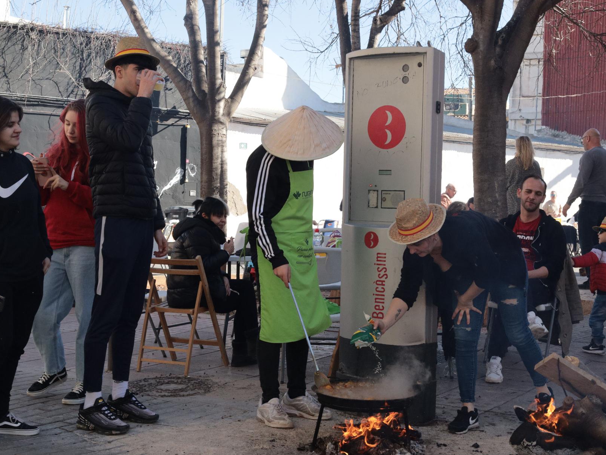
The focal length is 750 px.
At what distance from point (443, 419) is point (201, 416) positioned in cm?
164

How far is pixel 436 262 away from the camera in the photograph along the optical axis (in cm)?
477

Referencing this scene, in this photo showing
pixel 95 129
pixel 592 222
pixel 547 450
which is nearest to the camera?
pixel 547 450

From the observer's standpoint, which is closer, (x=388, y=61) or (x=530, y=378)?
(x=388, y=61)

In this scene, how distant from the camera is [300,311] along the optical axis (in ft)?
15.6

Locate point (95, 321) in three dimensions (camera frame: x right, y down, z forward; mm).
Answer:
(-1296, 590, 4656)

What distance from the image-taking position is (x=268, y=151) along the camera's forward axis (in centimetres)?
472

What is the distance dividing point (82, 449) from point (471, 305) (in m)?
2.52

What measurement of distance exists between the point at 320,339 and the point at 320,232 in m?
7.93

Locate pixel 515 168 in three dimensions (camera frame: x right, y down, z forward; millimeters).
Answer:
(2342, -652, 8245)

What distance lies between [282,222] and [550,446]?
2.04m

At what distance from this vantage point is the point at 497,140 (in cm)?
847

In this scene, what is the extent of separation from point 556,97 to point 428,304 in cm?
3266

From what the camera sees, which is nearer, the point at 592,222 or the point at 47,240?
the point at 47,240

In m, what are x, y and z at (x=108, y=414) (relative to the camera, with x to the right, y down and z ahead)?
(-1.21, 1.17, 4.63)

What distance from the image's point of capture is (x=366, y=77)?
204 inches

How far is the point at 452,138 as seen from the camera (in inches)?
1042

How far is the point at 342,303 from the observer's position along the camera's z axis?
5.27m

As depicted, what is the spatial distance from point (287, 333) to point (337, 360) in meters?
1.31

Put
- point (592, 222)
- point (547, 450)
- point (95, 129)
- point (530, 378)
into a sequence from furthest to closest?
point (592, 222), point (530, 378), point (95, 129), point (547, 450)

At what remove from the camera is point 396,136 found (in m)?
5.07

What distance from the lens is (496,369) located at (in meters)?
6.19

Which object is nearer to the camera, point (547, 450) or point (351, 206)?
point (547, 450)
